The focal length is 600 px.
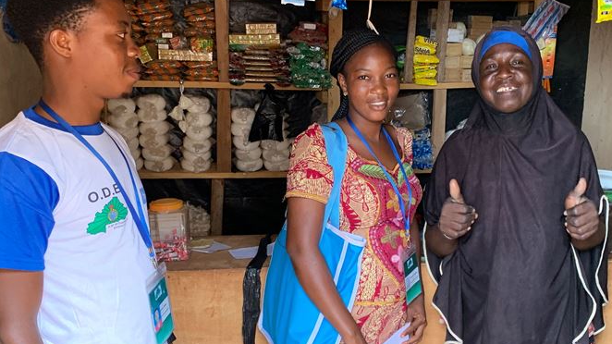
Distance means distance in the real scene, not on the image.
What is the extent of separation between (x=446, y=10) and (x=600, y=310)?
232cm

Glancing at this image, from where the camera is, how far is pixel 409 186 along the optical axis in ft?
5.72

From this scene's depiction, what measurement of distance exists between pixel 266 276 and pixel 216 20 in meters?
1.98

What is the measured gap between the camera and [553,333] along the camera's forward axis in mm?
1633

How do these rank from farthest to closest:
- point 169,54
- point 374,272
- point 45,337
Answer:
point 169,54 > point 374,272 > point 45,337

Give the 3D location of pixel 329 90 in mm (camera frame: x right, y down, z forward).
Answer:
(140, -480, 3542)

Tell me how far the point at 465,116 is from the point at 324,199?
103 inches

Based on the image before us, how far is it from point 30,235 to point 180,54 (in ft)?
8.57

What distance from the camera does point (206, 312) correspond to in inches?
81.1

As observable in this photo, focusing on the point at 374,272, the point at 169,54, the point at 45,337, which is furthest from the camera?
the point at 169,54

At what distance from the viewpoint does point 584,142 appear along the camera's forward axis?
1.61 meters

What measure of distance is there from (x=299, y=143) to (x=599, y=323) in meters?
1.03

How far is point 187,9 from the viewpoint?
353 centimetres

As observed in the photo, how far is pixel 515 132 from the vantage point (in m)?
1.64

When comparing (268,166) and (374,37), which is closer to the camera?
(374,37)

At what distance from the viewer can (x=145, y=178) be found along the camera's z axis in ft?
12.1

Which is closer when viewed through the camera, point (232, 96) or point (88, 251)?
point (88, 251)

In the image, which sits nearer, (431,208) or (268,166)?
(431,208)

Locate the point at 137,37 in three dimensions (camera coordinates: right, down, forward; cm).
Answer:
(-95, -76, 349)

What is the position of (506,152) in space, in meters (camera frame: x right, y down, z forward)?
(0.55, -0.06, 1.64)

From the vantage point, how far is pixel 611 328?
211 cm

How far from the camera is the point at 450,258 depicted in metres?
1.77

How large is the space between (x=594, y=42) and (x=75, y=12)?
3.26 m
